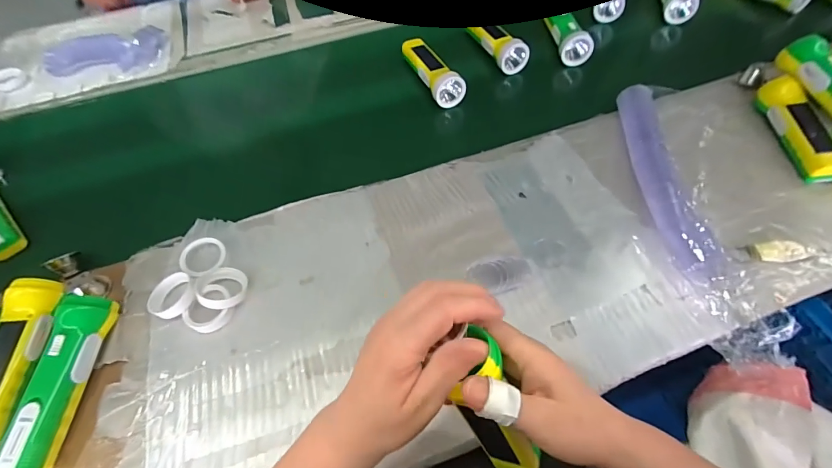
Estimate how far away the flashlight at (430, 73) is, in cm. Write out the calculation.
Edges: (411, 38), (458, 104)
Real size ≈ 13.9 cm
Size in the image = √((458 - 411)² + (104 - 38)²) = 81 px
Focal length ≈ 360 px
Depth = focal length × real size / size in the image = 360 × 13.9 / 81 = 61.8 cm
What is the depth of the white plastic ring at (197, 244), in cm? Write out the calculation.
Edges: (179, 257), (226, 257)
Real size ≈ 5.6 cm
Size in the image = 226 - 179 = 47 px
Depth = focal length × real size / size in the image = 360 × 5.6 / 47 = 42.9 cm
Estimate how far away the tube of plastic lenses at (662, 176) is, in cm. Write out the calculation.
Edges: (623, 89), (708, 282)
Real size ≈ 27.6 cm
Size in the image = √((708 - 623)² + (282 - 89)²) = 211 px
Depth = focal length × real size / size in the image = 360 × 27.6 / 211 = 47.1 cm
